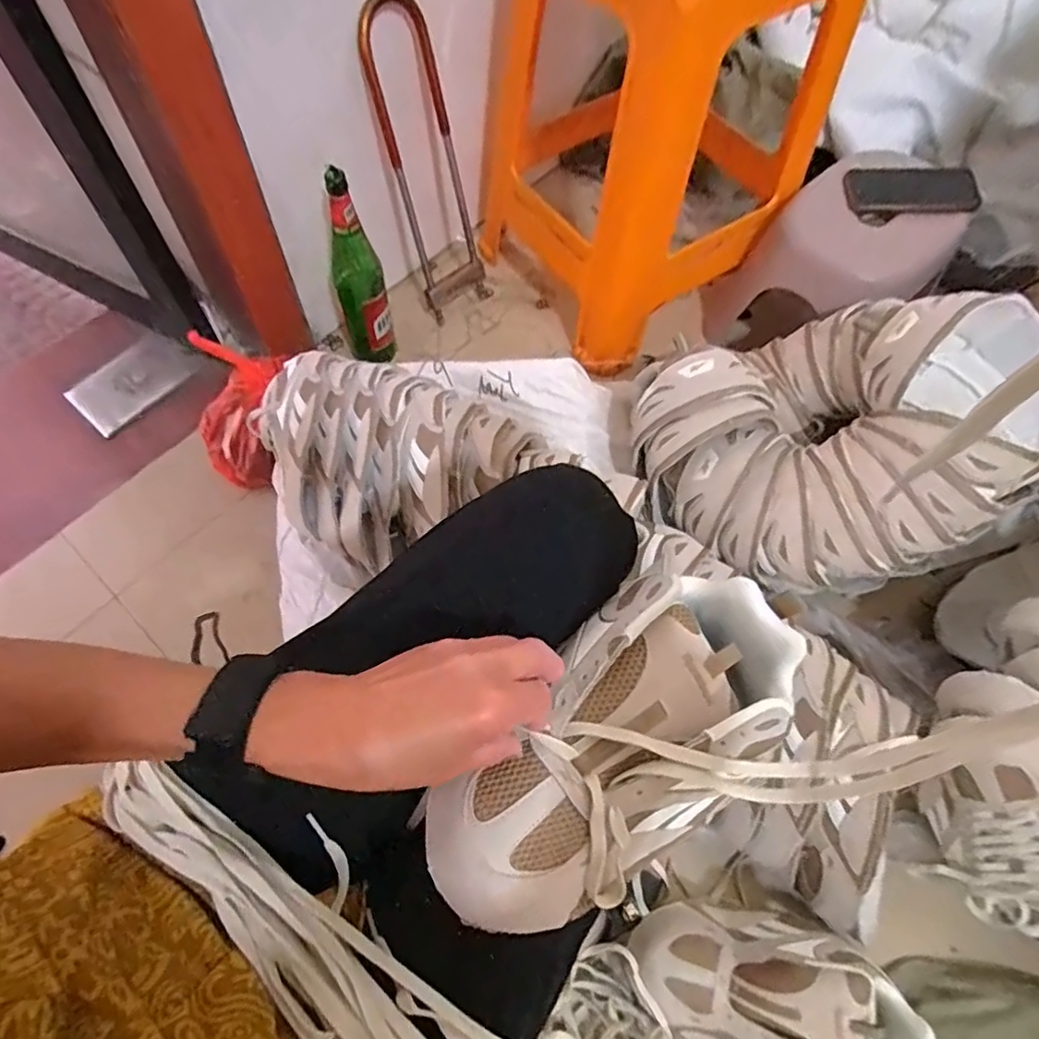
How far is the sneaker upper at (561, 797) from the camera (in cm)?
33.9
